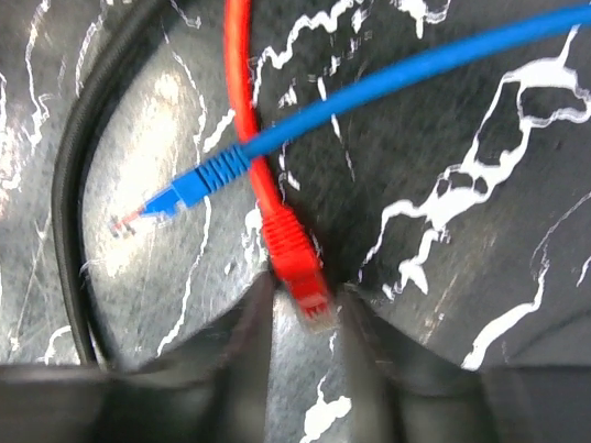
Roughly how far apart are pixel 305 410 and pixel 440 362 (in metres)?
0.109

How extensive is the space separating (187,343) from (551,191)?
116 mm

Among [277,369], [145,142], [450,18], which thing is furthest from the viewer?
[277,369]

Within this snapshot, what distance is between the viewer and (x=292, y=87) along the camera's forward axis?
132mm

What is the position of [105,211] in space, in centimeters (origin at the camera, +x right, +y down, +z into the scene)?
(-6.7, -0.3, 15.4)

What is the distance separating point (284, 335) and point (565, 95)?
0.394ft

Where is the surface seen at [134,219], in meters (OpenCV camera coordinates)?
(-0.056, -0.001, 0.153)

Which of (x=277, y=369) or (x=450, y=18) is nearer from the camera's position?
(x=450, y=18)

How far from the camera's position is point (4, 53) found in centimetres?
14.1

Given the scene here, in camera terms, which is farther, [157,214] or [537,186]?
[157,214]

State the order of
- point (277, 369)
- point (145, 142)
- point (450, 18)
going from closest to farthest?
point (450, 18), point (145, 142), point (277, 369)

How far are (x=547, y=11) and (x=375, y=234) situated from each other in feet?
0.262

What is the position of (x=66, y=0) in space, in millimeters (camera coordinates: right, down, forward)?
(-69, -67, 133)

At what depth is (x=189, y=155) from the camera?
0.469 ft

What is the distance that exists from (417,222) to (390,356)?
6.9cm

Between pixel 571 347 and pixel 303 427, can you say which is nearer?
pixel 571 347

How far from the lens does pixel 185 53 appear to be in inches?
5.24

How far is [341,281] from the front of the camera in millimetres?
150

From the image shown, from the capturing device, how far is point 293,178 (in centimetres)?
14.1

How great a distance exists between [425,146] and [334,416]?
0.110 m

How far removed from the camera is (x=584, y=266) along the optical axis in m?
0.137

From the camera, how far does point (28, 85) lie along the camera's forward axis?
143mm

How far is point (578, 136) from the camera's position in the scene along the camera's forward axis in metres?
0.125
